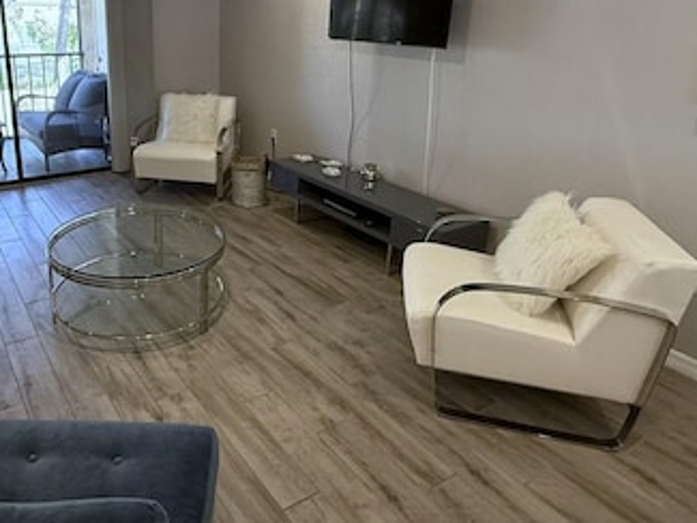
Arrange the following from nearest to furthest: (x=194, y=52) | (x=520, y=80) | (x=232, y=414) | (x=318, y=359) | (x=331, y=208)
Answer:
(x=232, y=414) → (x=318, y=359) → (x=520, y=80) → (x=331, y=208) → (x=194, y=52)

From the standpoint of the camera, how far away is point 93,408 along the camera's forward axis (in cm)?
208

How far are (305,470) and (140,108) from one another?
3.88 metres

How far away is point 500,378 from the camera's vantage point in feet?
7.59

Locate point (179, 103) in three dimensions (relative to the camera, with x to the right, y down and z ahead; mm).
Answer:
(-1500, -1386, 4362)

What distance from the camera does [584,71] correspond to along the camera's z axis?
9.28 feet

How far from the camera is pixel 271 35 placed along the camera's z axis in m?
4.39

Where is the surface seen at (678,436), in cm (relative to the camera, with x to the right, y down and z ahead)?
(119, 62, 249)

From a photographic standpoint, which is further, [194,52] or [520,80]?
[194,52]

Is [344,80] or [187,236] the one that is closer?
[187,236]

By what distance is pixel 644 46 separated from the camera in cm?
262

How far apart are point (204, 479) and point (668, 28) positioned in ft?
8.49

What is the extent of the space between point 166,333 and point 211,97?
256 cm

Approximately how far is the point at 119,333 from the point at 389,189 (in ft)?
6.56

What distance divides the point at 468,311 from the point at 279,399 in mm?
829

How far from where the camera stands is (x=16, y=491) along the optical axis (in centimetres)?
118

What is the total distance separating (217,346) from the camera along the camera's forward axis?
8.39 feet

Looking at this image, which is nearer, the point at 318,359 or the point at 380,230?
the point at 318,359

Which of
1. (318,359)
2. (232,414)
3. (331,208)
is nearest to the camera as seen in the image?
(232,414)

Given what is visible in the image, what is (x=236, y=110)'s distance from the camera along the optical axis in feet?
15.8

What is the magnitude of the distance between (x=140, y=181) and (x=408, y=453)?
3.28 m

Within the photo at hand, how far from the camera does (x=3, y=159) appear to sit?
14.3 ft

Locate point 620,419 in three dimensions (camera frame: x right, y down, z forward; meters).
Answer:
(1.02, 0.59, 2.56)
